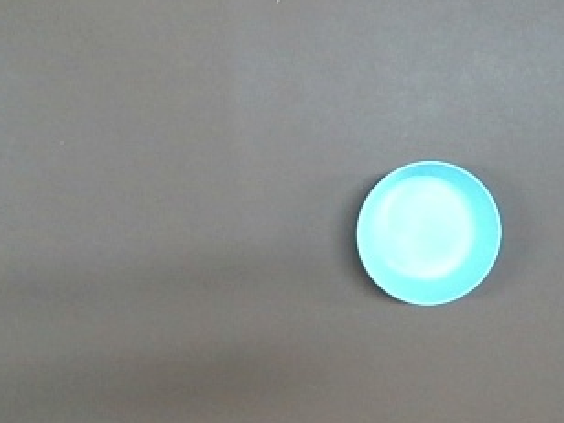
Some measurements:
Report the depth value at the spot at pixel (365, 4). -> 0.614 meters
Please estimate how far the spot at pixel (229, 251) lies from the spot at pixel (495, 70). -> 0.284 meters
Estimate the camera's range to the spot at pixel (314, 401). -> 0.648 meters
